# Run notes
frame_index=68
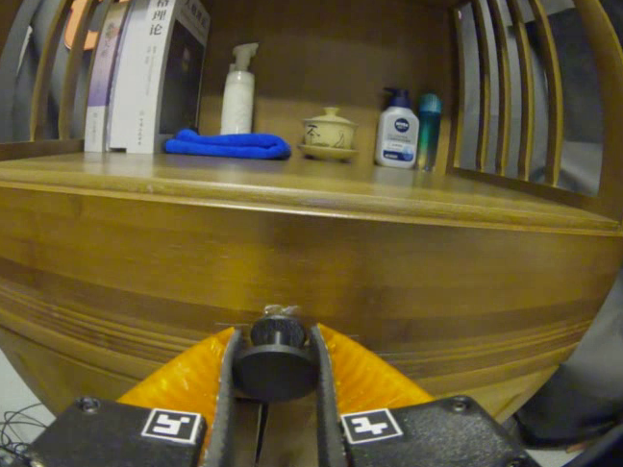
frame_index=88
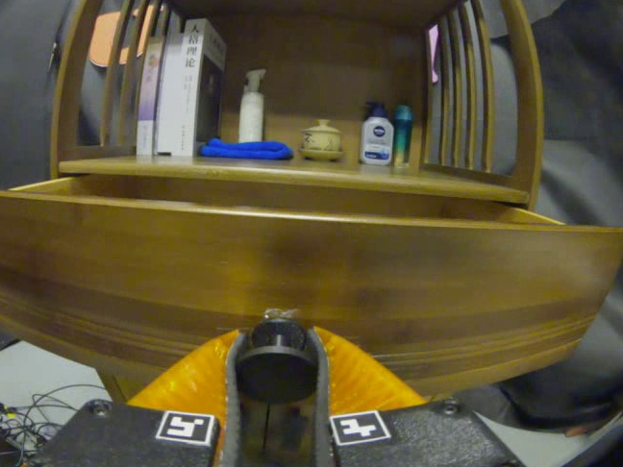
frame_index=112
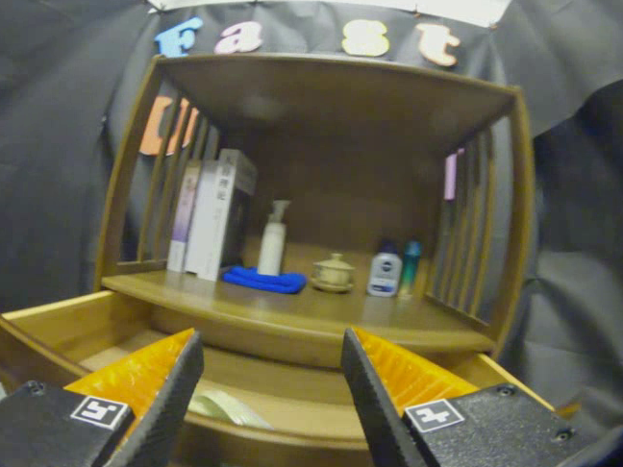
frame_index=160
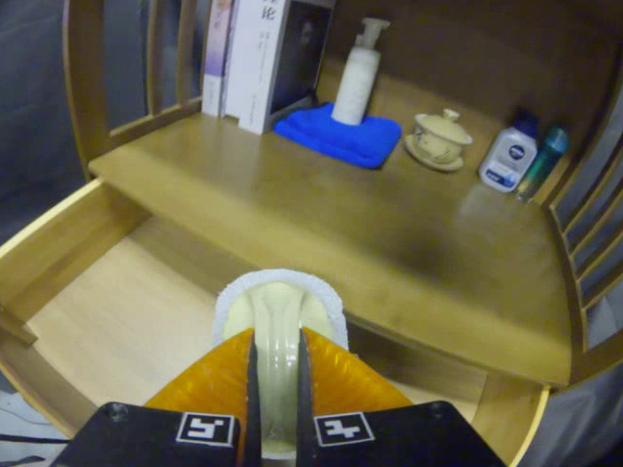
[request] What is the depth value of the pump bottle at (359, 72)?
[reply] I'd estimate 35.6 cm.
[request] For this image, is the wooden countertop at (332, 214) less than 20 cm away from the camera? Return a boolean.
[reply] False
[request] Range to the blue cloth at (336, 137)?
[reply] Depth: 34.7 cm.
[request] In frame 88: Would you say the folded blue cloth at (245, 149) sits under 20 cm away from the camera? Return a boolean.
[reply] False
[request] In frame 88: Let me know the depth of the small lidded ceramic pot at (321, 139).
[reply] 50.9 cm or so.
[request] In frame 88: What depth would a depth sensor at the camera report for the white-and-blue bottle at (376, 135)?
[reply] Estimated at 54.7 cm.
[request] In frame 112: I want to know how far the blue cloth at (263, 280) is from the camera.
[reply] The depth is 53.2 cm.
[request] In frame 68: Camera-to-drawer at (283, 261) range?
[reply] Estimated at 13.4 cm.
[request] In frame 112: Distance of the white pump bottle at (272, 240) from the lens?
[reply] It's about 64.1 cm away.
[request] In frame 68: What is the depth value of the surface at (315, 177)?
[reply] 19.9 cm or so.
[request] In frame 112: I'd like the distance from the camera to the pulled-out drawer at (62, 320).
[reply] 26.3 cm or so.
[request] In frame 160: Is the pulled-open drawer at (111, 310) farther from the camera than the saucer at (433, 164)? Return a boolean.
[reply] False
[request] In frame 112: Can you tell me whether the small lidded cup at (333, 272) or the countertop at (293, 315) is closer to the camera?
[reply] The countertop.
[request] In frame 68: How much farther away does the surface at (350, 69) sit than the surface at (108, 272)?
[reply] I'd say 28.6 cm.
